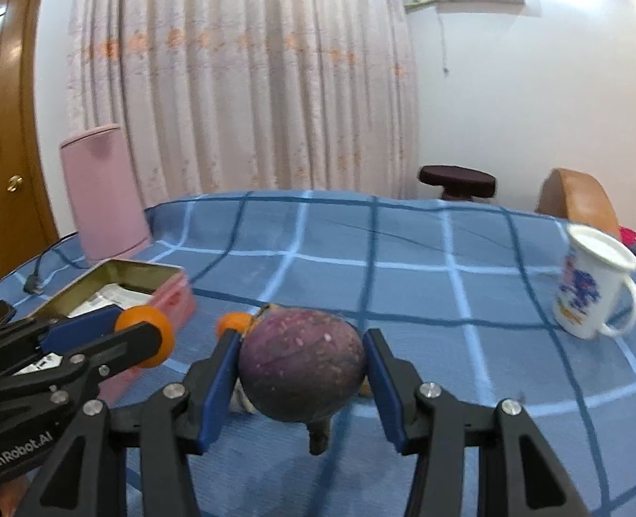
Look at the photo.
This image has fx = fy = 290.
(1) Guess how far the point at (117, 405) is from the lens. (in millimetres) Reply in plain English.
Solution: That's 165 mm.
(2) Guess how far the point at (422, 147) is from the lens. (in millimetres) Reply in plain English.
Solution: That's 2351 mm.
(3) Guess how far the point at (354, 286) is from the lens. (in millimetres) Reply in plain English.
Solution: That's 317 mm.
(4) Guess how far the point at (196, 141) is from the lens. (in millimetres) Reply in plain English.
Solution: That's 1069 mm.
